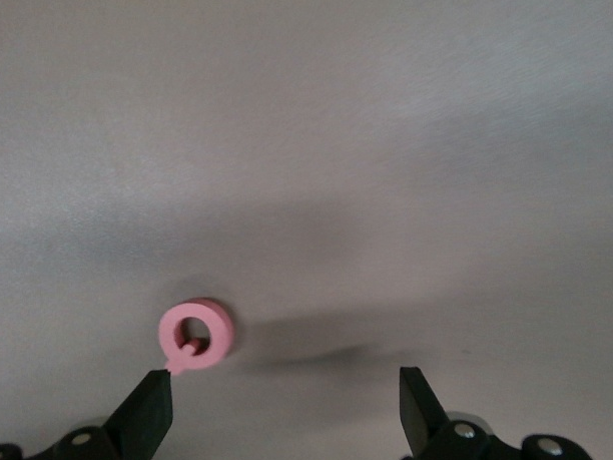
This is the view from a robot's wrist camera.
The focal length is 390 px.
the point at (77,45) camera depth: 0.166 m
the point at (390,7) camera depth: 0.155 m
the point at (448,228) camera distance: 0.166 m
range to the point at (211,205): 0.172 m
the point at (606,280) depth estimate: 0.164 m
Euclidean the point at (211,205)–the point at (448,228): 0.104 m
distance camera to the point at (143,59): 0.165 m
